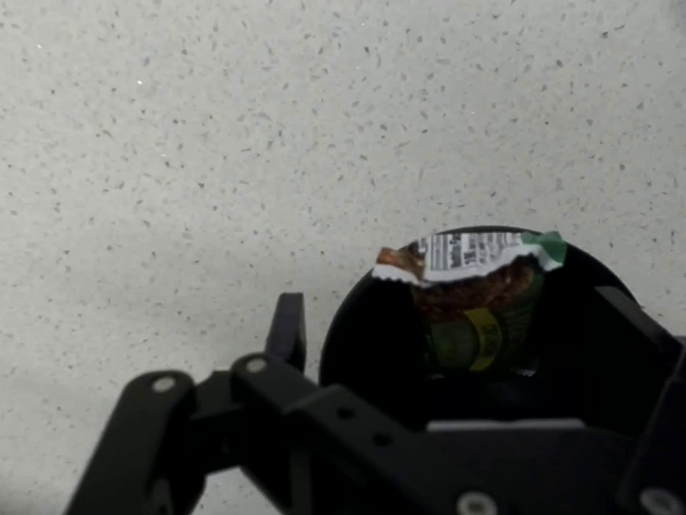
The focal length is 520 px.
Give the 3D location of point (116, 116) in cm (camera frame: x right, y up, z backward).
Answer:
(-9.9, 6.2, -23.1)

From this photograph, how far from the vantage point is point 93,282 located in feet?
0.831

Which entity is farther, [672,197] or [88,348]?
[88,348]

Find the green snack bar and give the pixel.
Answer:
(481, 322)

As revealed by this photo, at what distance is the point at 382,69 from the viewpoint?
8.67 inches

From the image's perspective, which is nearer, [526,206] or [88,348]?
[526,206]

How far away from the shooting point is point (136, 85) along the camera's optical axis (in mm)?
227

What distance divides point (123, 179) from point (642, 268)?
0.789 feet

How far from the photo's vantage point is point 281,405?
98 mm

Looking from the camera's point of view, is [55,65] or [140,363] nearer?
[55,65]

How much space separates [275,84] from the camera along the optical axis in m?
0.224

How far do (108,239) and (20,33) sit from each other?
94 millimetres

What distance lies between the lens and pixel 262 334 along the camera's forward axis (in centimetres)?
25.7

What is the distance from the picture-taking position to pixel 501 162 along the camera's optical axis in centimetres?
22.9

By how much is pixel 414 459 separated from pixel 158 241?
0.646 ft

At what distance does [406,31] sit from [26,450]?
0.939 ft

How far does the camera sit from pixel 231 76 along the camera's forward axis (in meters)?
0.224

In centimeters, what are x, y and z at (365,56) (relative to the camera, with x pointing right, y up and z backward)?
(0.9, 8.4, -21.9)

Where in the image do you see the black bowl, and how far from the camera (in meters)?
(371, 336), 0.189 meters
